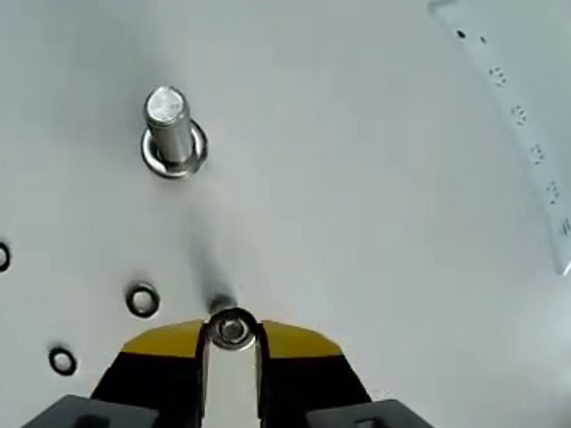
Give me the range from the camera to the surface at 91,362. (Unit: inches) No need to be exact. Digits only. 6
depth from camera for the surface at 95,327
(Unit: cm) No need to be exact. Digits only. 17
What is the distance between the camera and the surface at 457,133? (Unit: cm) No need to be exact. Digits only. 24
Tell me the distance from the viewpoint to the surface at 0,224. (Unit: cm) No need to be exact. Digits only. 16
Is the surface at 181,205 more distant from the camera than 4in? yes
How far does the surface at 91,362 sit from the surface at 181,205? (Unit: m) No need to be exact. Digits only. 0.11
